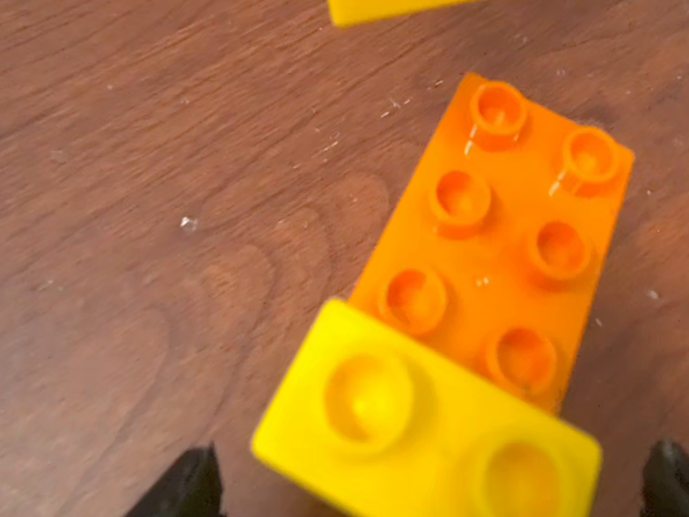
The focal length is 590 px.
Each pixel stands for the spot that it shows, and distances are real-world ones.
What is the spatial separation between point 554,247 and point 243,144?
9.8cm

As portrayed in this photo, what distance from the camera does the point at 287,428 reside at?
76 mm

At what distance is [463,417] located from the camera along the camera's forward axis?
74 mm

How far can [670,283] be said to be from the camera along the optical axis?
0.492 feet

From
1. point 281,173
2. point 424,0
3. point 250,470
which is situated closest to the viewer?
point 424,0

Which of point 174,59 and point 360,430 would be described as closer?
point 360,430

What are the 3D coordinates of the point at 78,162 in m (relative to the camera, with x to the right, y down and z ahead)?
(-0.065, -0.024, 0.158)

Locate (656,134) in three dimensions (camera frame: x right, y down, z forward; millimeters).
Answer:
(94, -34, 164)

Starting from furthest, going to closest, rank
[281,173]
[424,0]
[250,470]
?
1. [281,173]
2. [250,470]
3. [424,0]

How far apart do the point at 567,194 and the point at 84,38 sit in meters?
0.142

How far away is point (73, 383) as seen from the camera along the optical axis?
0.143 metres

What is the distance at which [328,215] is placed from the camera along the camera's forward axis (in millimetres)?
155

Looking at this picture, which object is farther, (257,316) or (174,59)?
(174,59)

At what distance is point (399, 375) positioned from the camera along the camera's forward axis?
0.075m

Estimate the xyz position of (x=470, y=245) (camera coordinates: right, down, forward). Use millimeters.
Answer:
(19, -2, 86)

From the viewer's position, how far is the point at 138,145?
0.525 feet

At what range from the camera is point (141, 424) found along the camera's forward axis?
14.0 cm

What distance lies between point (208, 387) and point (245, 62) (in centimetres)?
8.2

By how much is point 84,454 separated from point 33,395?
0.053 feet

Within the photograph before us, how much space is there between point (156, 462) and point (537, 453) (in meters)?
0.090

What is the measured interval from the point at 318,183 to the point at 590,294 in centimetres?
8.8

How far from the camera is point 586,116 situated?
0.166 metres

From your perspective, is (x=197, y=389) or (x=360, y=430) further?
(x=197, y=389)
